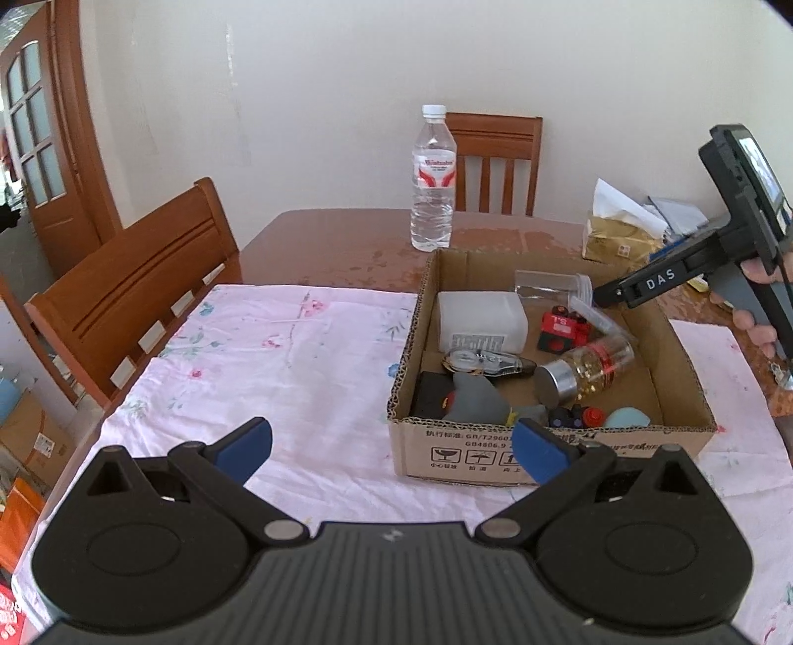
the cardboard box located at (x=662, y=384) camera depth (mm): 283
the white translucent container located at (x=491, y=321) measured width (mm): 83
the white translucent container located at (x=491, y=321) depth value (mm): 334
